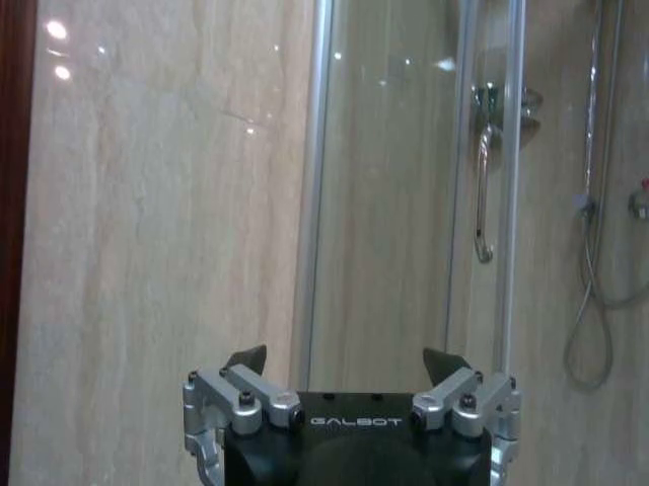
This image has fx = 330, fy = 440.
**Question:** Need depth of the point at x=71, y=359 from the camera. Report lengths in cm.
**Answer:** 55.0 cm

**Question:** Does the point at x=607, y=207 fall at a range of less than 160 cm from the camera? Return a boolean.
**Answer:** true

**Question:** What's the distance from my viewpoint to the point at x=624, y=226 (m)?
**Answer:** 1.003 m

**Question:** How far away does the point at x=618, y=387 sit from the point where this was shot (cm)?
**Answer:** 98.6 cm

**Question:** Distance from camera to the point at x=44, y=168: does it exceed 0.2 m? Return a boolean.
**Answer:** true

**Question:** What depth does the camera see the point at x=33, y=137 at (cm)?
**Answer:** 51.3 cm

